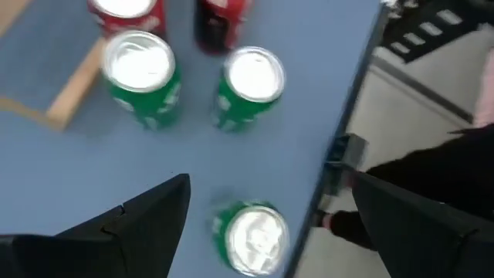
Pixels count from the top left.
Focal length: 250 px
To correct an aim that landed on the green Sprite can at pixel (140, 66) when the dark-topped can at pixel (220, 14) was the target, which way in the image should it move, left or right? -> right
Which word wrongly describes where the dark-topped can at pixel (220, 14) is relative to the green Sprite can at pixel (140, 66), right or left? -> left
